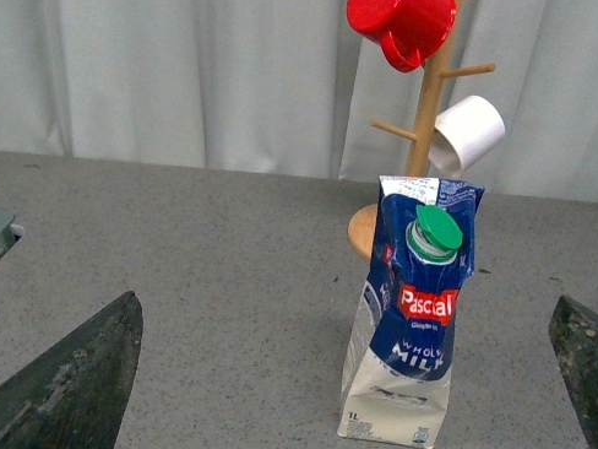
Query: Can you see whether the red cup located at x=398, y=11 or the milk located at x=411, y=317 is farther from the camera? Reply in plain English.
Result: Of the two, the red cup located at x=398, y=11 and the milk located at x=411, y=317, the farther is the red cup.
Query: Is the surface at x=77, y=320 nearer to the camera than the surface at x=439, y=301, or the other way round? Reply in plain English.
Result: Of the surface at x=439, y=301 and the surface at x=77, y=320, the lower depth value goes to the surface at x=439, y=301.
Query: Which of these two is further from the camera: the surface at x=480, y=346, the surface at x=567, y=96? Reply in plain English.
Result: For the surface at x=480, y=346 versus the surface at x=567, y=96, the deeper object is the surface at x=567, y=96.
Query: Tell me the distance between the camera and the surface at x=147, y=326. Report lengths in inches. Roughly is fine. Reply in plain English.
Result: The surface at x=147, y=326 is at a depth of 18 in.
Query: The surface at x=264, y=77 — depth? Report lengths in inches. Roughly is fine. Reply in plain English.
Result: The surface at x=264, y=77 has a depth from the camera of 26 in.
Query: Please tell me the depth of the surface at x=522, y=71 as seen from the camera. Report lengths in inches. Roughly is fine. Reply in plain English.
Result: The image puts the surface at x=522, y=71 at a depth of 24 in.
